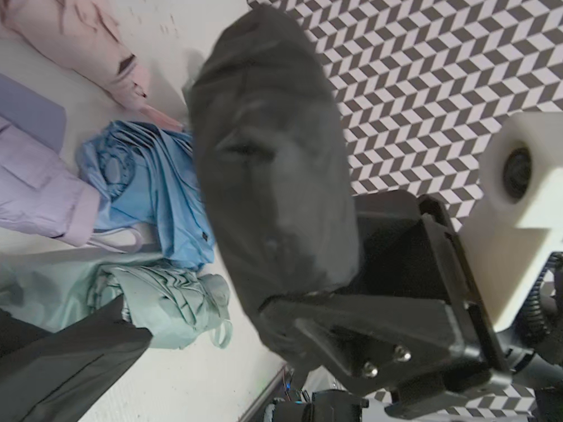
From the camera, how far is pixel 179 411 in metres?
0.409

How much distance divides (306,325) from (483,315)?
0.079 m

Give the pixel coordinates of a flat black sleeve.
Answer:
(6, 418)

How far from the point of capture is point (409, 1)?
71.8cm

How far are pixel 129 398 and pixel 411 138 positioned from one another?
2.073 feet

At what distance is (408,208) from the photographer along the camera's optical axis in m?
0.210

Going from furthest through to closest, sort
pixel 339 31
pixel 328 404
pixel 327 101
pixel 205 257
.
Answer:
pixel 339 31 → pixel 328 404 → pixel 205 257 → pixel 327 101

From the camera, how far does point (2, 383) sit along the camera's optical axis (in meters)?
0.198

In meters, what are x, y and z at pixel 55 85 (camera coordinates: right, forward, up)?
(-0.214, 0.331, 0.110)

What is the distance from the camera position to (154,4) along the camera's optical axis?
0.494m

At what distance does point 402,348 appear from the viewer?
0.544 feet

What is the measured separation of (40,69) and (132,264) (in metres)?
0.192

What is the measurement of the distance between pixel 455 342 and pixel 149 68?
44.0 cm

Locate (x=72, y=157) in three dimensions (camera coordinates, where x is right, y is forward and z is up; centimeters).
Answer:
(-19.9, 33.6, 4.7)

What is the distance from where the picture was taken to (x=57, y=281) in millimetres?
285

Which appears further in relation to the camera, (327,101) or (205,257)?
(205,257)

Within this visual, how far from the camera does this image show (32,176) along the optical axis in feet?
0.846

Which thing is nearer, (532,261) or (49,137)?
(532,261)
